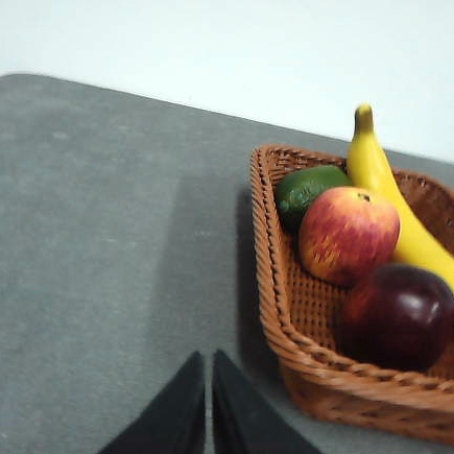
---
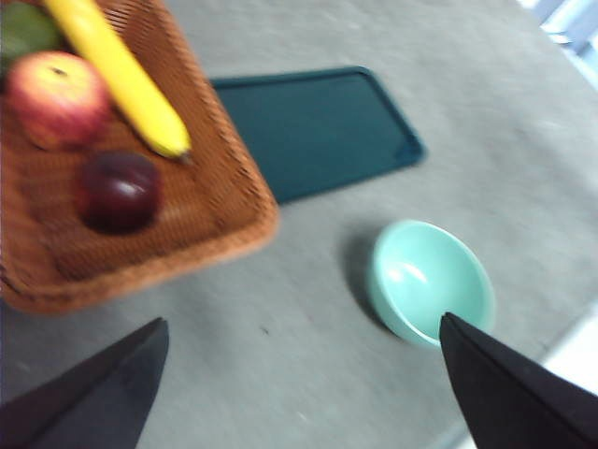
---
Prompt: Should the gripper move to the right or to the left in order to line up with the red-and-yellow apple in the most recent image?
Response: Left.

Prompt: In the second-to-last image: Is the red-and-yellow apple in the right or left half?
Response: Right.

